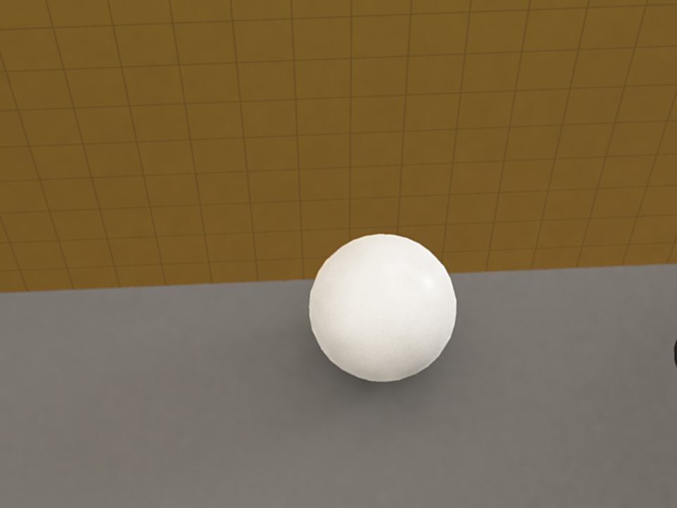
The picture puts pixel (13, 245) at a depth of 1.141 meters.
The distance from the camera to the ball @ (382, 307) is 0.500 meters.
In camera coordinates, pixel (412, 332) has a depth of 0.504 meters.
From the camera's viewpoint, the farther of pixel (113, 98) and pixel (368, 356) is pixel (113, 98).
Of the pair pixel (350, 324) and pixel (305, 272), the one farther out is pixel (305, 272).
The Euclidean distance from the ball @ (382, 307) to pixel (305, 272) measures 0.700 meters.
The distance between the lens and pixel (361, 252) is 0.513 meters.
